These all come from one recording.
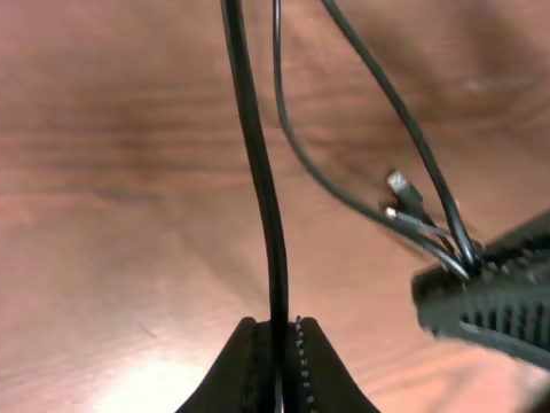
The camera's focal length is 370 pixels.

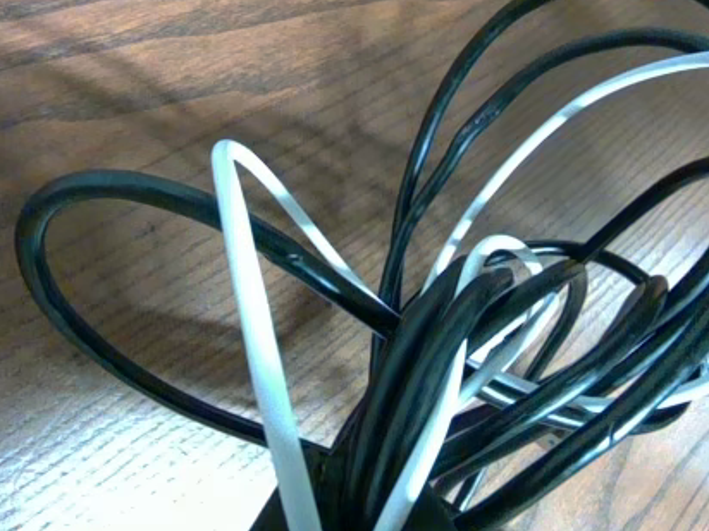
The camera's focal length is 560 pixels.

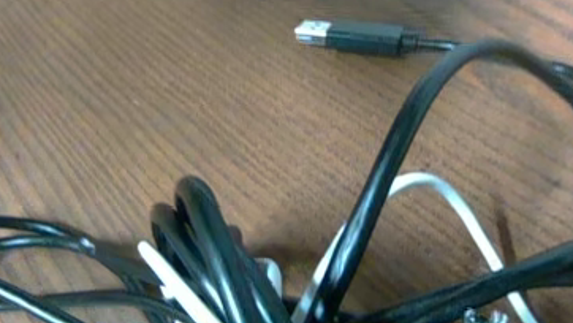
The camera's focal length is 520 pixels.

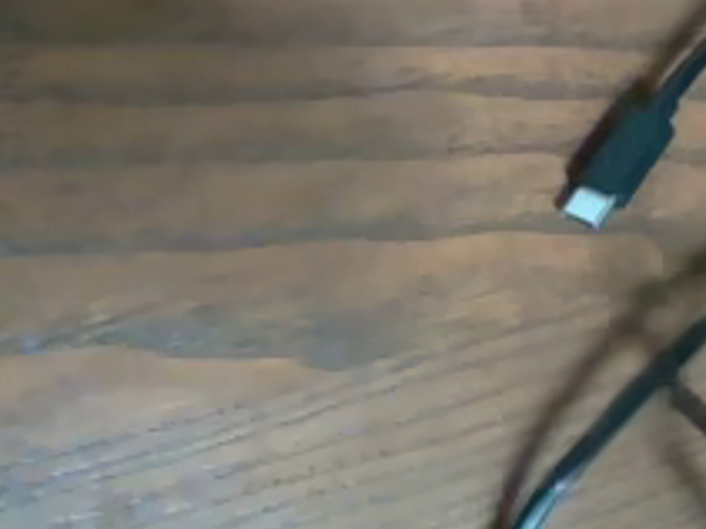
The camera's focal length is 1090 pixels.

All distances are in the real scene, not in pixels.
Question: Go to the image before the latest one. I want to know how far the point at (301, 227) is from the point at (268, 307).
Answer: 7.6 cm

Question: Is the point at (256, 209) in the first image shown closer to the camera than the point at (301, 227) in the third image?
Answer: No

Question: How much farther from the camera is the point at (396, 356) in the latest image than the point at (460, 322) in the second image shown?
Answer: 11.0 cm

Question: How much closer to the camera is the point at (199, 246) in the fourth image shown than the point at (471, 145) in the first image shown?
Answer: 13.8 cm

